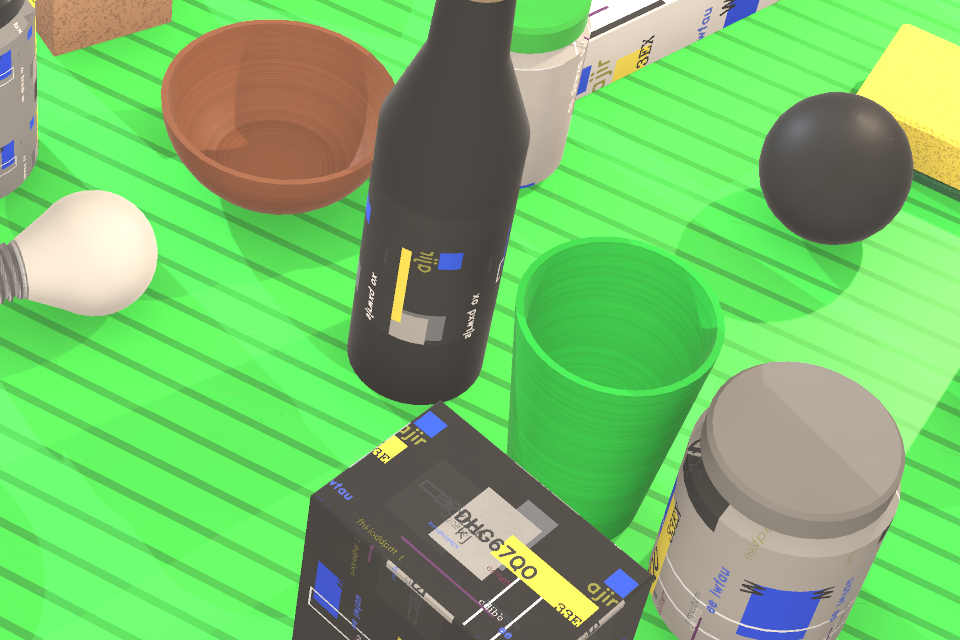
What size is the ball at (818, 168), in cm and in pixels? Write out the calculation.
True size ≈ 6.9 cm
Edges: (759, 168), (912, 168)
Apparent size = 912 − 759 = 153 px
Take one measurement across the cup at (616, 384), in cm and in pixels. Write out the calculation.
True size ≈ 7.5 cm
Edges: (514, 331), (684, 419)
Apparent size = √((684 − 514)² + (419 − 331)²) = 191 px
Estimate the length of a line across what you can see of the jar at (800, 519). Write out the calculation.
True size ≈ 8.0 cm
Edges: (676, 478), (879, 545)
Apparent size = √((879 − 676)² + (545 − 478)²) = 214 px
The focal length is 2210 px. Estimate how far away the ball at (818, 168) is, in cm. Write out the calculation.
Depth = focal length × true size / apparent size = 2210 × 6.9 / 153 = 99.7 cm
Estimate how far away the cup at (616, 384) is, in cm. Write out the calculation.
Depth = focal length × true size / apparent size = 2210 × 7.5 / 191 = 86.8 cm
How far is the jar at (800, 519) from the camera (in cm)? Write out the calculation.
Depth = focal length × true size / apparent size = 2210 × 8.0 / 214 = 82.6 cm
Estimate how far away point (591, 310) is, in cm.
89.7
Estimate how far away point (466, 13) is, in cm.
80.7
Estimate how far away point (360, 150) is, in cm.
102.8
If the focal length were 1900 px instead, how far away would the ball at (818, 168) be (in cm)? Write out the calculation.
Depth = focal length × true size / apparent size = 1900 × 6.9 / 153 = 85.7 cm
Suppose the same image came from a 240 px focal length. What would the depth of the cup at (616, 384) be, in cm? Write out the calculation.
Depth = focal length × true size / apparent size = 240 × 7.5 / 191 = 9.4 cm
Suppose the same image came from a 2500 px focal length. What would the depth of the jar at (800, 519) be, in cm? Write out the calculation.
Depth = focal length × true size / apparent size = 2500 × 8.0 / 214 = 93.5 cm
